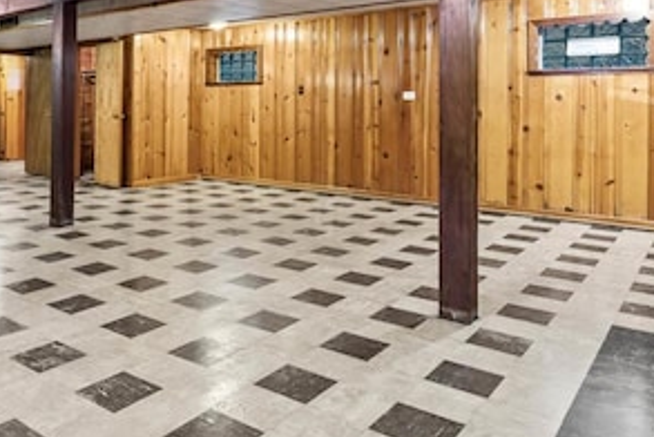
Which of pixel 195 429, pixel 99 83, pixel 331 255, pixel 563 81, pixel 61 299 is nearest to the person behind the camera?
pixel 195 429

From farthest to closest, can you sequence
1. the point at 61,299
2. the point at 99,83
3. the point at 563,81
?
the point at 99,83, the point at 563,81, the point at 61,299

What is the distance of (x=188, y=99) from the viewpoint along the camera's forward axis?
31.3ft

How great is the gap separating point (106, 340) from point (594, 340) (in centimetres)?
262

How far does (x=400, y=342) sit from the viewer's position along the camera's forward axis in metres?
3.42

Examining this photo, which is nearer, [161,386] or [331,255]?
[161,386]

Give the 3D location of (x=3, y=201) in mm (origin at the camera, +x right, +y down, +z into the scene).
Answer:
(-4194, -194, 7140)

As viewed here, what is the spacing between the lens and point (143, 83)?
28.2 feet

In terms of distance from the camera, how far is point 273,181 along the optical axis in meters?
9.51

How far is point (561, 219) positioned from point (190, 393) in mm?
5680

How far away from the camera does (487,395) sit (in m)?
2.91

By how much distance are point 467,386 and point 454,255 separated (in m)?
1.01

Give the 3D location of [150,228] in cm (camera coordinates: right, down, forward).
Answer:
(-181, 9, 588)

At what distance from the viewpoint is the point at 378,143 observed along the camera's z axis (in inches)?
336

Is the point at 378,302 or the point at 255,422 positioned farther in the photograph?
the point at 378,302

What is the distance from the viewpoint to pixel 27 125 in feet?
32.2

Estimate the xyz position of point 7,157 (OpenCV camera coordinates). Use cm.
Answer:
(-733, -136, 1252)

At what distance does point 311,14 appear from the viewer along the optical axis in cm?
828

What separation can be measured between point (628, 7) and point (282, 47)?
15.0 feet

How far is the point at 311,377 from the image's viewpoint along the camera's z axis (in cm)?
292

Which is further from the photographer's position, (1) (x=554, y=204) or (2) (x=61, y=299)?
(1) (x=554, y=204)

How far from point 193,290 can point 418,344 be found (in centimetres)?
150

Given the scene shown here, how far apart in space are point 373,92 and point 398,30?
92cm
